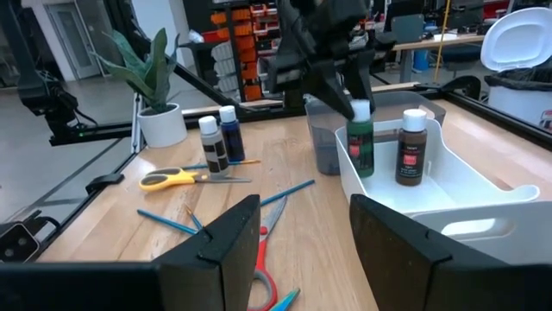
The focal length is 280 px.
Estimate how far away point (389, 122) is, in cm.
38.8
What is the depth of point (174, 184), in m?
0.464
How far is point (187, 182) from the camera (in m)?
0.462
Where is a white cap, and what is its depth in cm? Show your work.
Position in the image: (415, 116)
Edges: (403, 120), (425, 120)
Size in pixels = 425 − 403 = 22 px
True size ≈ 2.6 cm
Distance from the camera = focal length × true size ÷ size in pixels = 280 × 2.6 ÷ 22 = 33.1 cm
